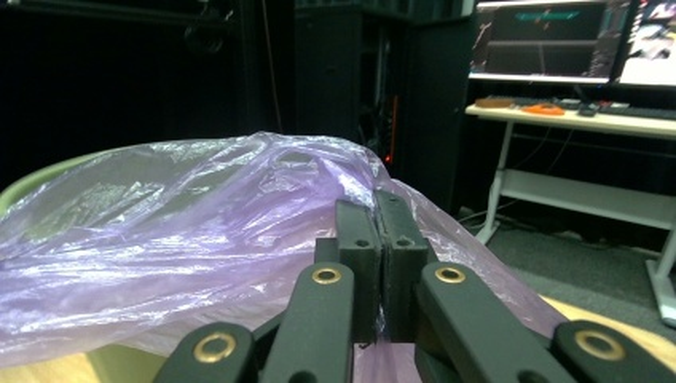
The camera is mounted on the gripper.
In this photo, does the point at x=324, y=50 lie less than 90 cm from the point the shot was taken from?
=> no
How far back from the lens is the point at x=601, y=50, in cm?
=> 149.0 cm
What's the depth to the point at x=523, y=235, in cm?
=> 192.5 cm
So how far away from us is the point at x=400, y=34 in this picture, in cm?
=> 195.5 cm
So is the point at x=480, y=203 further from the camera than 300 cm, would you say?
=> no
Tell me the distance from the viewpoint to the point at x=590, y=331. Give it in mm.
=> 55 mm
